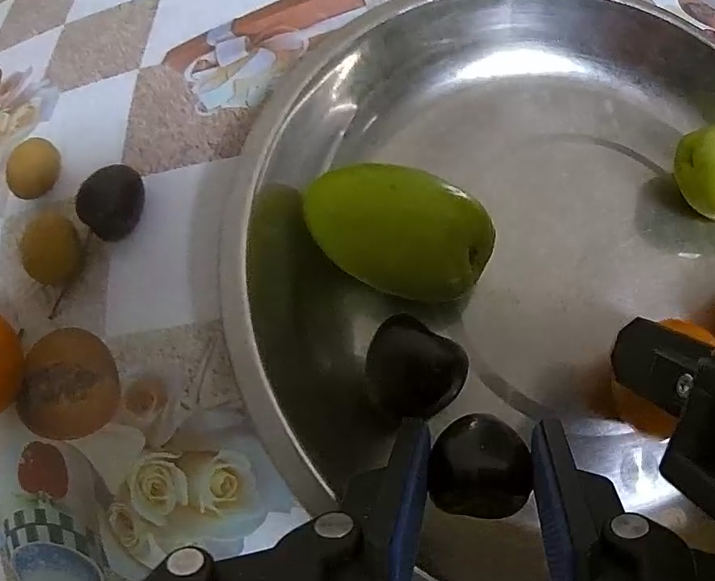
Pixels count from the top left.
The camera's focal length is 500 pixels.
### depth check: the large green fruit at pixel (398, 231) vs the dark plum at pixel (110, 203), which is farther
The dark plum

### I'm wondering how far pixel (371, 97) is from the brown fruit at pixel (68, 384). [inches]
Approximately 5.9 inches

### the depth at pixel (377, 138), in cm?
Approximately 17.1 centimetres

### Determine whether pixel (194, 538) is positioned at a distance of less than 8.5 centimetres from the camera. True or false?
False

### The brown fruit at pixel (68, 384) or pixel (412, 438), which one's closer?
Pixel (412, 438)

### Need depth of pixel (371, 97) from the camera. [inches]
Approximately 6.6 inches

